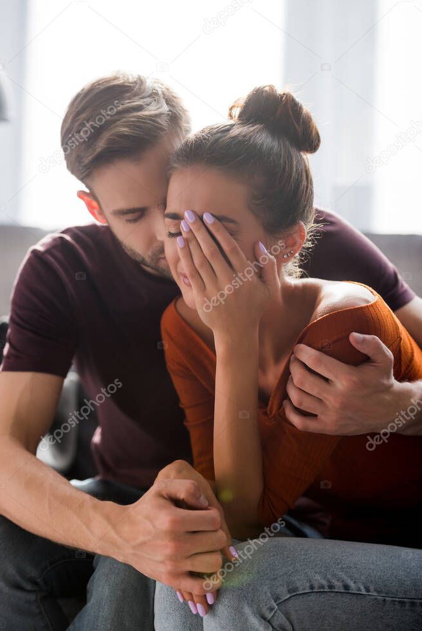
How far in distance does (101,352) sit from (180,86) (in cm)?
50

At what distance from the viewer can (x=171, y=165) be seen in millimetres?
742

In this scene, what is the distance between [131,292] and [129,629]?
50 centimetres

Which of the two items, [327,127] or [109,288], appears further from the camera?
[327,127]

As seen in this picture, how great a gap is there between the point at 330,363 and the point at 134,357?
0.39 metres

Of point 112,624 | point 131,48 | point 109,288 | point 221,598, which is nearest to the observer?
point 221,598

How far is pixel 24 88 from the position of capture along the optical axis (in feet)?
5.07

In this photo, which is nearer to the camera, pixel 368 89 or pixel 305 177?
pixel 305 177

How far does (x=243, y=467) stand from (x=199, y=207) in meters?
0.33

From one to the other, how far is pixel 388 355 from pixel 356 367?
0.04 meters

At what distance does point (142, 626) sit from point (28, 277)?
0.55 metres

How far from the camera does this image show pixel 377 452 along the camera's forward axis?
0.72 meters

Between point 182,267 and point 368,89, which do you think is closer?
point 182,267

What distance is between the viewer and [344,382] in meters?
0.65

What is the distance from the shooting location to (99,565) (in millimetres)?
757

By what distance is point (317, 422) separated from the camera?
659mm

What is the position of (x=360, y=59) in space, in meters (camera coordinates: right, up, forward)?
(0.39, 0.67, 1.41)

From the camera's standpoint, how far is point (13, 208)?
5.19 feet

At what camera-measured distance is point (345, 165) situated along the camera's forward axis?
4.63 feet

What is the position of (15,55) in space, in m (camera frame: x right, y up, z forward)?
(-0.57, 0.76, 1.57)

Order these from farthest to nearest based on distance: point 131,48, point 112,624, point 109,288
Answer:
1. point 131,48
2. point 109,288
3. point 112,624

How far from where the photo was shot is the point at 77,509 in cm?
72

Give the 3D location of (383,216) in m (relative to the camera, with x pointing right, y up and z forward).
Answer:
(0.43, 0.25, 1.35)
